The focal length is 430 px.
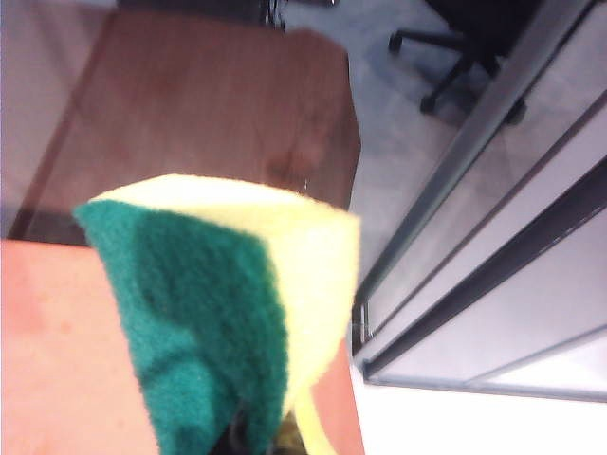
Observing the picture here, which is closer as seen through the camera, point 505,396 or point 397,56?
point 505,396

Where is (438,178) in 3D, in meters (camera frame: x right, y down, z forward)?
(0.163, -0.060, 0.544)

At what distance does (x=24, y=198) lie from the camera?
0.61 m

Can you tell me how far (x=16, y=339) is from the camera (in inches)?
20.43

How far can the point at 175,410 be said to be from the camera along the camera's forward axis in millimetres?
116

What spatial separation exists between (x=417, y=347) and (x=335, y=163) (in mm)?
438

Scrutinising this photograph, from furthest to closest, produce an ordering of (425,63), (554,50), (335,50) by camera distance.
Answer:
(425,63) > (335,50) > (554,50)

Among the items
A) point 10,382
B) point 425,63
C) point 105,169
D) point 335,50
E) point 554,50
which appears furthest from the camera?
point 425,63

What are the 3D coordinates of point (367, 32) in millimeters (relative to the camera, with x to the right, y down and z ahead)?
(282, -932, 2085)

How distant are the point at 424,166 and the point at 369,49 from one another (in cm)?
68.6

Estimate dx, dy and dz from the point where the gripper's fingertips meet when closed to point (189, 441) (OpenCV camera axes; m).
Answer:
(-0.024, 0.021, 0.022)

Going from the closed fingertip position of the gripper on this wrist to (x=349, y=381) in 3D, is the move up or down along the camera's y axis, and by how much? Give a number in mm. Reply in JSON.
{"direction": "down", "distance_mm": 163}

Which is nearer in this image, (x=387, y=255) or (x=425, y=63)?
(x=387, y=255)

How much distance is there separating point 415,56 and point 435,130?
17.79 inches

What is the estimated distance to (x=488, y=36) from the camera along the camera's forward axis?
1.55 m

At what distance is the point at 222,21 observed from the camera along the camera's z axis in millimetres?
859

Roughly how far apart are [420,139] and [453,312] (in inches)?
47.23

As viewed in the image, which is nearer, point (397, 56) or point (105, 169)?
point (105, 169)

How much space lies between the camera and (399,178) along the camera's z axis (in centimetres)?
167.0

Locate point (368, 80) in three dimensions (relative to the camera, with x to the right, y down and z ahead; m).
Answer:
(0.264, -0.649, 1.920)

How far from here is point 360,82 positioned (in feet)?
6.25

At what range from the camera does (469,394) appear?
1.10m

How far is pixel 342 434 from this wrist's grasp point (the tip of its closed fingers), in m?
0.48

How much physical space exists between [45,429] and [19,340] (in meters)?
0.11

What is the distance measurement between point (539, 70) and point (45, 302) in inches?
23.88

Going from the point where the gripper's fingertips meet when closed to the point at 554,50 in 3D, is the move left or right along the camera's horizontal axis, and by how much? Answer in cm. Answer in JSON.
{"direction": "right", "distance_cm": 21.3}

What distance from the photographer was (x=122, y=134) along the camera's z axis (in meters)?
0.69
